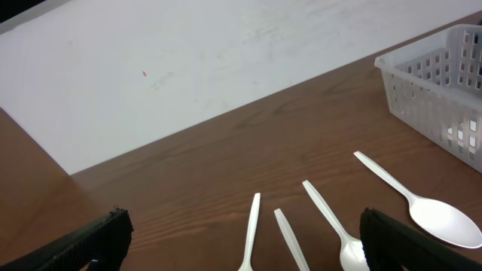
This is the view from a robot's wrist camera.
> How far left or right should I steer the arm to line up with the spoon near column 440, row 219? [centimeters]
Right: 18.0 cm
> What left-right and up-down translation of the end effector aligns it with the white perforated basket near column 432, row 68, leaving depth alone? [centimeters]
Right: 27.6 cm, up: 0.6 cm
> hmm, the white plastic utensil near column 288, row 234... left of my hand or right?
Right
